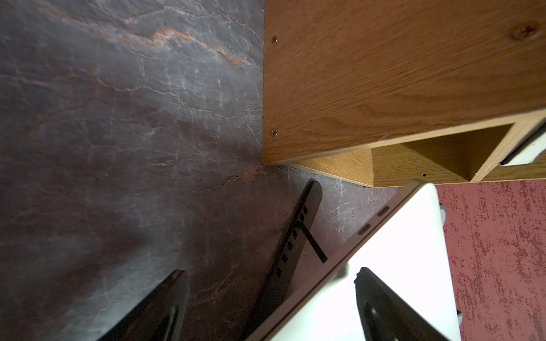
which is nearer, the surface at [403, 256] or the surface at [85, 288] the surface at [85, 288]
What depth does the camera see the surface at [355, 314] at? roughly 10.4 centimeters
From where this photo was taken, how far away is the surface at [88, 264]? roughly 9.3 centimeters
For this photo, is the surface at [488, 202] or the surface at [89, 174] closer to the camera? the surface at [89, 174]
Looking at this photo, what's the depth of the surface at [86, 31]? roughly 10.2 centimeters
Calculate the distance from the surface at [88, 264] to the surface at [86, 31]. roughly 11.4 centimeters
